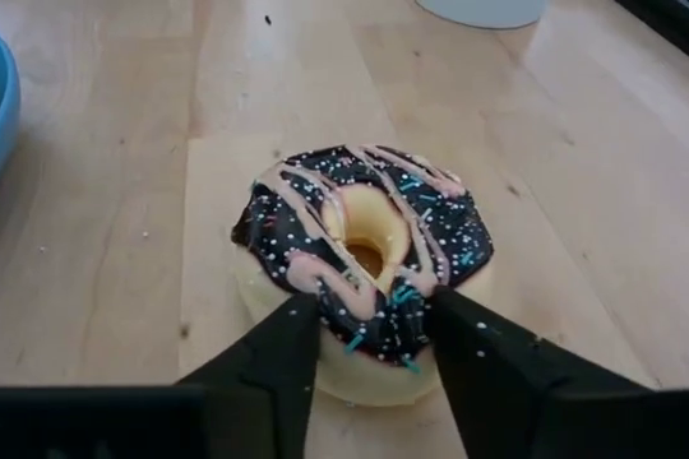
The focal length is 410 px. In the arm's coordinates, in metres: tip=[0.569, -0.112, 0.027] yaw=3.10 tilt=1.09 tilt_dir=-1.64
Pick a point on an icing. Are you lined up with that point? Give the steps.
Icing: at (374, 318)
Going straight down, the gripper lands at: (375, 302)
Gap right in the image ≈ -0.002 m
Gap up in the image ≈ -0.009 m
Image right, in the arm's axes = (cos(yaw), sin(yaw)) = (cos(3.10), sin(3.10)) = (-0.999, 0.042)
Image up, in the arm's axes = (-sin(yaw), cos(yaw)) = (-0.042, -0.999)
Move = gap right · image right + gap up · image up = -0.002 · (-0.999, 0.042) + (-0.009) · (-0.042, -0.999) = (0.002, 0.009) m
Target = tip + move = (0.569, -0.112) + (0.002, 0.009) = (0.571, -0.103) m
Length of the move = √(0.002² + 0.009²) = 0.009 m
Lined up (within 0.02 m)? 0.009 < 0.02, so yes
